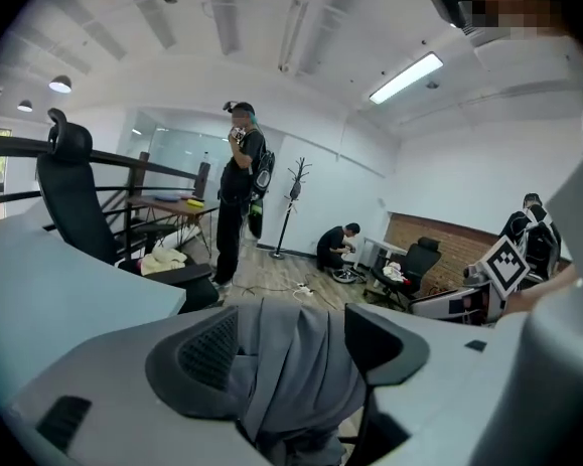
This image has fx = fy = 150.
Question: How much is the distance from pixel 338,178 to pixel 246,107 in feet? Digits only.
Answer: 7.0

Question: How distant is pixel 281,104 from pixel 387,187 in feet? Digits only.
Answer: 9.0

Question: Pixel 345,159 — depth in feet? Digits only.
Answer: 8.8

Question: How far away from the viewer does pixel 310,200 sit in feet? Digits only.
Answer: 8.9

